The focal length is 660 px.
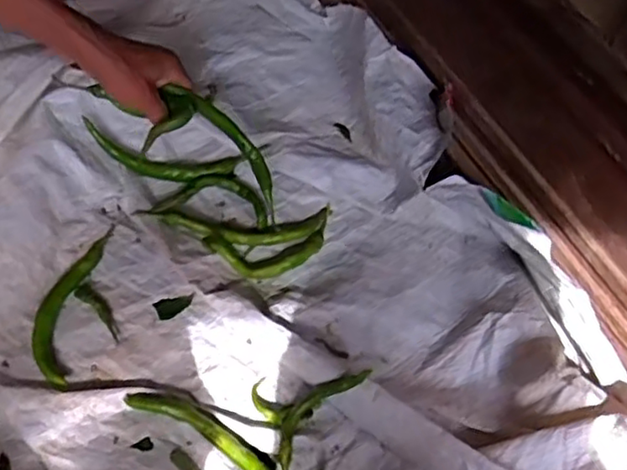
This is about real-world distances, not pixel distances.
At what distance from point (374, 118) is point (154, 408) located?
415mm

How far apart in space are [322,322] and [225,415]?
0.139m

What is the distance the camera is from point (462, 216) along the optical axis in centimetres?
72.3

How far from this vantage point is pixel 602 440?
61.9 cm

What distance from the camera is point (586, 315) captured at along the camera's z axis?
68.3 centimetres

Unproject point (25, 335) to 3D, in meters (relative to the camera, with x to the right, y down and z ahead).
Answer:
(-0.297, 0.103, 0.677)

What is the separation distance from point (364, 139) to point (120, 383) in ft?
1.323

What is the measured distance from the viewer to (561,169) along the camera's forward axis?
694 mm

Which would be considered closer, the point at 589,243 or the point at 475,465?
the point at 475,465

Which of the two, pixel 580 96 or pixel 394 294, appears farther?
pixel 394 294

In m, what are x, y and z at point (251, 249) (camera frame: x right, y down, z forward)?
(-0.072, 0.017, 0.761)

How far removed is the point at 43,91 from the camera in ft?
2.382

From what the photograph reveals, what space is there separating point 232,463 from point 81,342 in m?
0.204

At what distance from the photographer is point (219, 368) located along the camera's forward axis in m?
0.687

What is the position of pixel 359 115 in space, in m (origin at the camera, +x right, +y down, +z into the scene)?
(0.059, -0.152, 0.840)

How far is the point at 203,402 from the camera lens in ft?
2.198

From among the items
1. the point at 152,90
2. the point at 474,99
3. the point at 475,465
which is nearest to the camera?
the point at 475,465

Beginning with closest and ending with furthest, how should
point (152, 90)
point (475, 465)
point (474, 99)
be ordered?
point (475, 465), point (152, 90), point (474, 99)

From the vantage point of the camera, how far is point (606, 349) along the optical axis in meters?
0.676

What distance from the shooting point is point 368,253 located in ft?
2.559

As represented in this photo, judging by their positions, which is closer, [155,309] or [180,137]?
[155,309]

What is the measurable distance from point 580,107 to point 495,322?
23.8 centimetres
